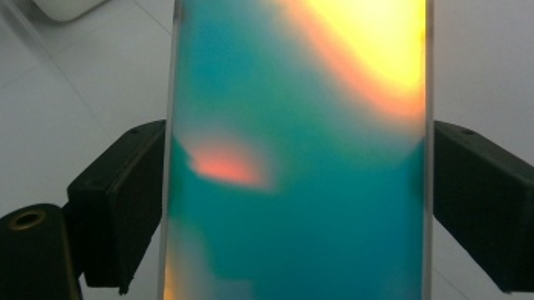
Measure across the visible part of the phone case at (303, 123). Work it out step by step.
Actual size ≈ 6.6 cm
Edges: (167, 123), (432, 123)
Size in pixels = 432 − 167 = 265 px
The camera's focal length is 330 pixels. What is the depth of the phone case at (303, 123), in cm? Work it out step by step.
Distance from the camera = focal length × actual size ÷ size in pixels = 330 × 6.6 ÷ 265 = 8.2 cm
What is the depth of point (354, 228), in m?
0.081
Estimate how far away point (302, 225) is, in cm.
8.1
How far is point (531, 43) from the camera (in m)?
0.248
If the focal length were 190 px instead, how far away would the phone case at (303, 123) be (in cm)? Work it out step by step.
Distance from the camera = focal length × actual size ÷ size in pixels = 190 × 6.6 ÷ 265 = 4.7 cm
